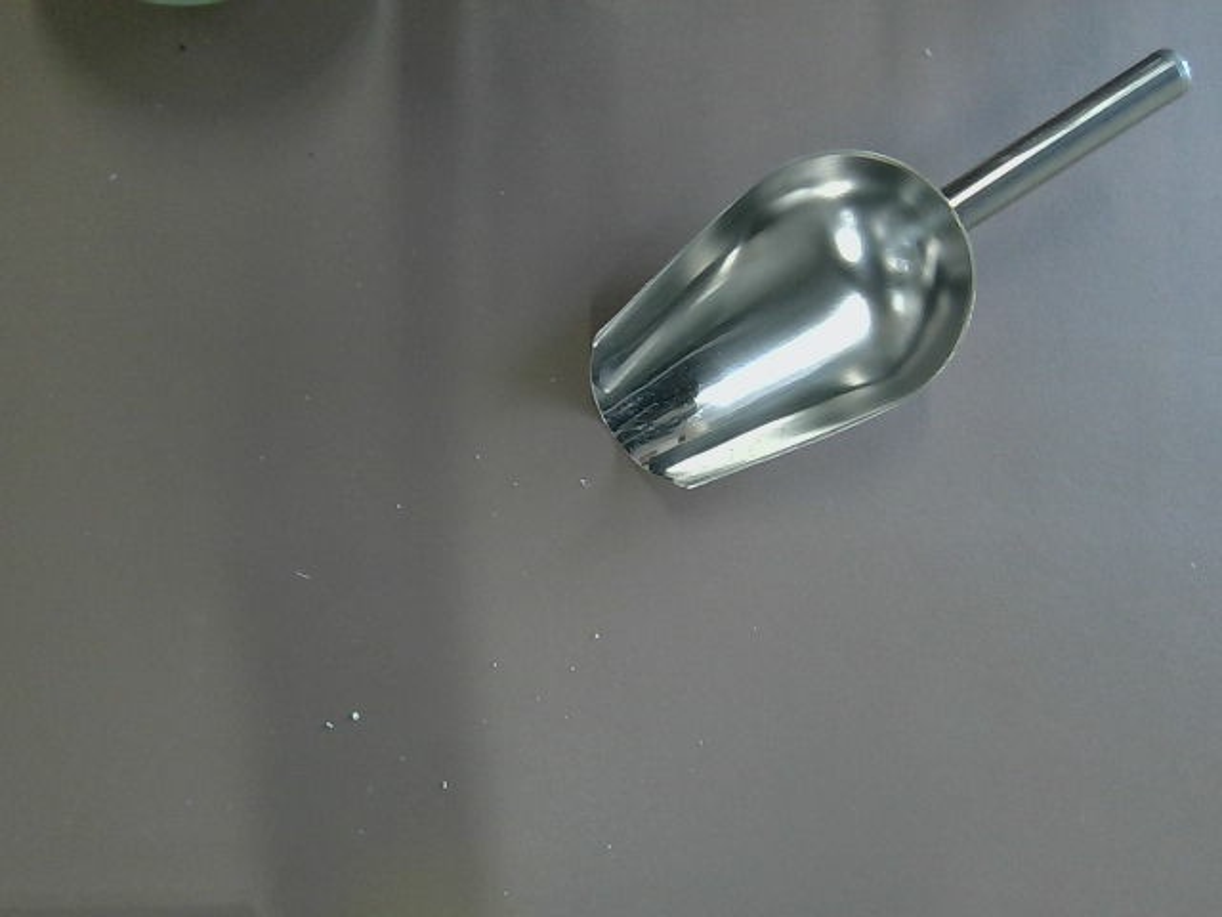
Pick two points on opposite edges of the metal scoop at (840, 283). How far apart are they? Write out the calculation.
Physical size ≈ 20.5 cm
Edge pixels: (628, 449), (1060, 113)
Apparent size = √((1060 - 628)² + (449 - 113)²) = 547 px
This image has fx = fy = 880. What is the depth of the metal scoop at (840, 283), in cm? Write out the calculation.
Distance = focal length × physical size / apparent size = 880 × 20.5 / 547 = 33.0 cm
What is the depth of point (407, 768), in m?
0.358
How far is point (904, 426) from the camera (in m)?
0.363
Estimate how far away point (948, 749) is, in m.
0.366
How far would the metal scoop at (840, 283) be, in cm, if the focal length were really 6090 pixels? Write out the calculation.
Distance = focal length × physical size / apparent size = 6090 × 20.5 / 547 = 228.2 cm
